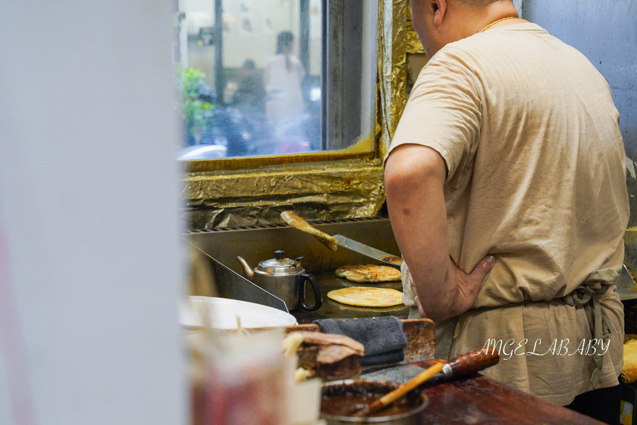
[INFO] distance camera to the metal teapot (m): 2.2
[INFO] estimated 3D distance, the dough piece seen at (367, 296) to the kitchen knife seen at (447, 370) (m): 0.9
